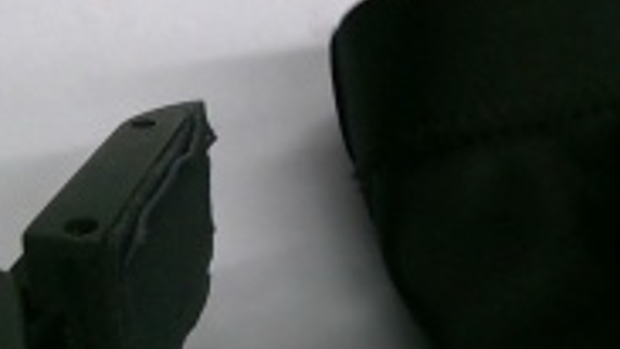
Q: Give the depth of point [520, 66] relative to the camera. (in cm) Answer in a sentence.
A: The range from the camera to point [520, 66] is 9.8cm.
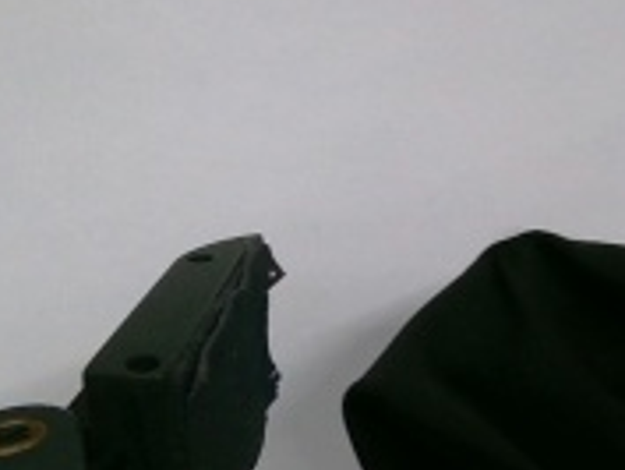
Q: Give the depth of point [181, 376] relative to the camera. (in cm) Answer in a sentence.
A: The range from the camera to point [181, 376] is 7.6cm.
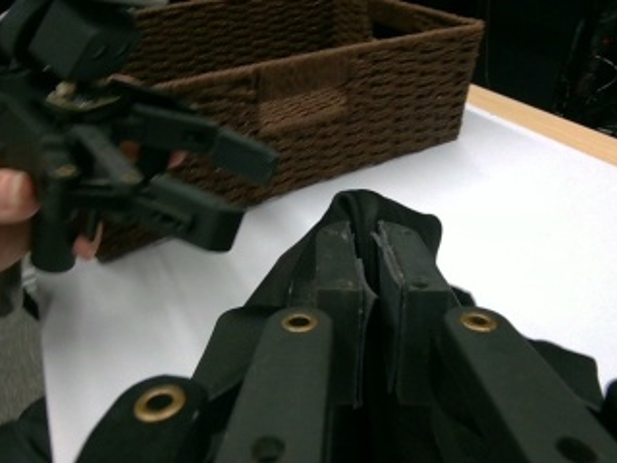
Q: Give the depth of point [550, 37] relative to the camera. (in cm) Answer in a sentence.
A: The range from the camera to point [550, 37] is 141.2cm.
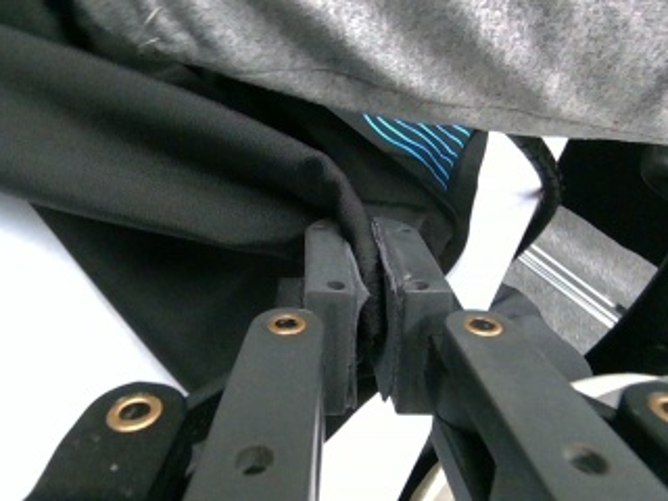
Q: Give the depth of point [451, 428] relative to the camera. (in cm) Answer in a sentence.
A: The range from the camera to point [451, 428] is 7.6cm.
